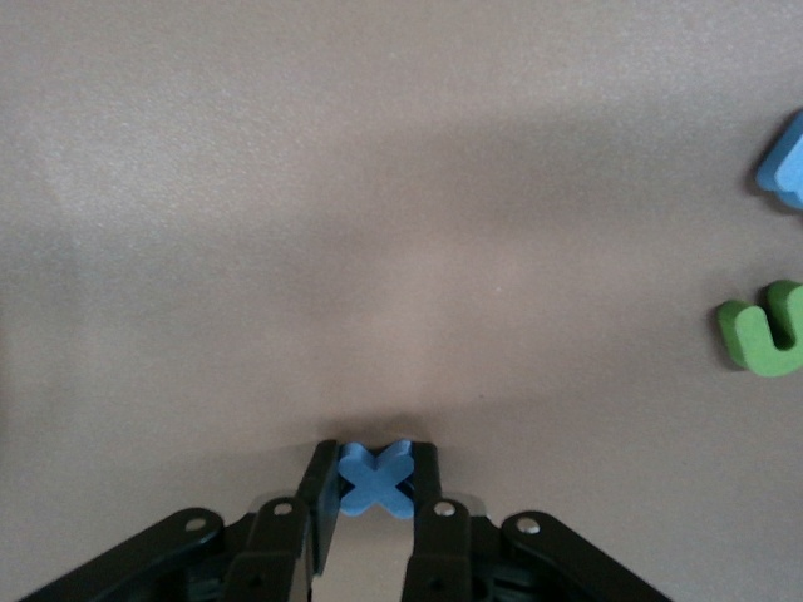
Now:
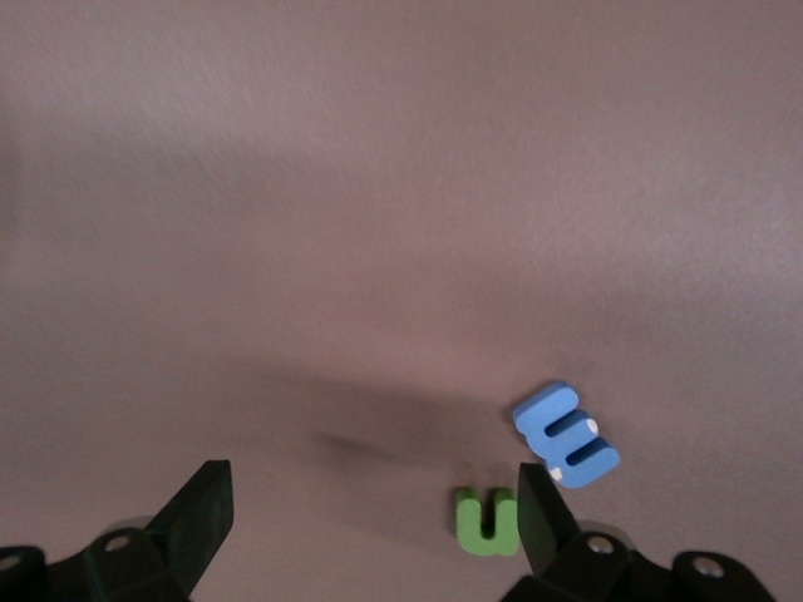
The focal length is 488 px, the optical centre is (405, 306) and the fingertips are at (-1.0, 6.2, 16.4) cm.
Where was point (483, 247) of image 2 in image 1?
out of view
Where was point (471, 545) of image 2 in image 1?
[769, 366]
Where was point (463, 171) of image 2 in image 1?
out of view
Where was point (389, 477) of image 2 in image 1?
[628, 332]
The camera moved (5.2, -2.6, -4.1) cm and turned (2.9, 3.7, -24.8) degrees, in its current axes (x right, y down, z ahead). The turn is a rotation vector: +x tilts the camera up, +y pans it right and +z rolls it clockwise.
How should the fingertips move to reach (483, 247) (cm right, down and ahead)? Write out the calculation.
In image 1: out of view, so can't triangulate
Estimated depth ≈ 16.9 cm
Right of the camera = (x − centre x) × depth / focal length = (483 − 405) × 16.9 / 488 = 2.7 cm
Down from the camera = (y − centre y) × depth / focal length = (247 − 306) × 16.9 / 488 = -2.0 cm
Offset = (right, down, depth) − fingertips = (2.7, -2.0, 16.9) − (-1.0, 6.2, 16.4) = (3.7, -8.2, 0.5) cm
Between the fingers? no
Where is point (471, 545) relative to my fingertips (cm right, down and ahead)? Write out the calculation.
In image 1: (769, 366)
Lens distortion: small
With the camera's turn undone = (769, 366) rotated by (-2.9, -3.7, 24.8) degrees = (667, 525)
Parallax in x = 667 − 471 = 196 px
Pixels from centre = 667 − 405 = 262 px
Depth = (focal length × move right − pixels from centre × move ahead) / parallax = (488 × 5.2 − 262 × (-4.1)) / 196 = (2537.6 − (-1074.2)) / 196 = 3611.8 / 196 = 18.4 cm
Right of the camera = (x − centre x) × depth / focal length = (471 − 405) × 18.4 / 488 = 2.5 cm
Down from the camera = (y − centre y) × depth / focal length = (545 − 306) × 18.4 / 488 = 9.0 cm
Offset = (right, down, depth) − fingertips = (2.5, 9.0, 18.4) − (-1.0, 6.2, 16.4) = (3.5, 2.8, 2.0) cm
Between the fingers? no
